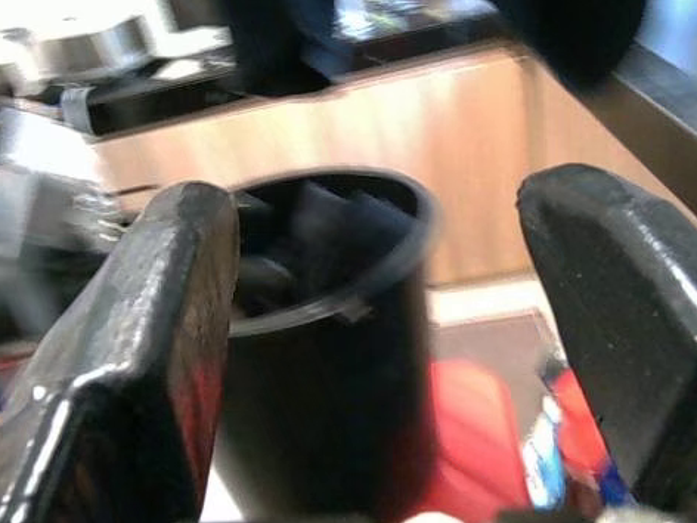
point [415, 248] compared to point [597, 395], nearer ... Point [597, 395].
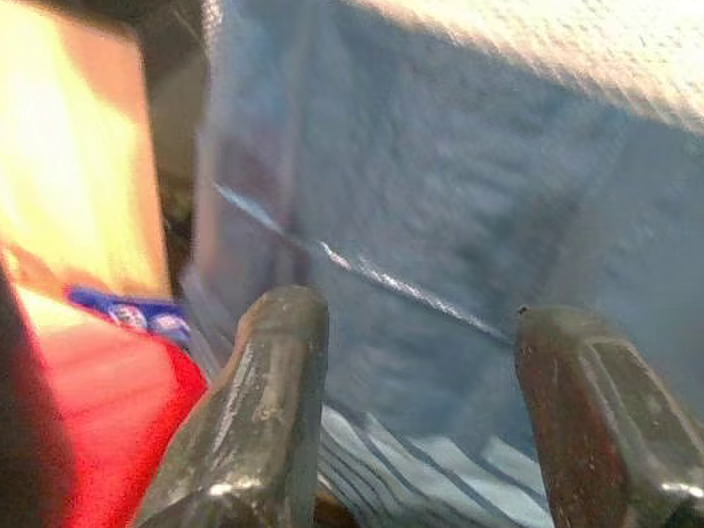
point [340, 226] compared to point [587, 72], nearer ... Point [587, 72].
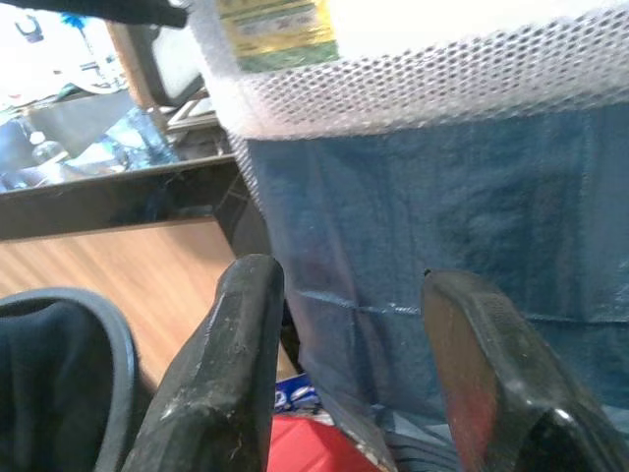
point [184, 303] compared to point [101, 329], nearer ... Point [101, 329].
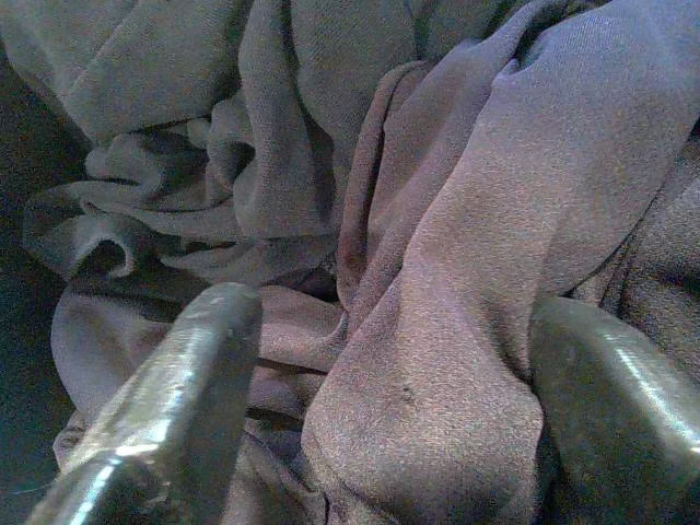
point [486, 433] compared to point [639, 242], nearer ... Point [486, 433].
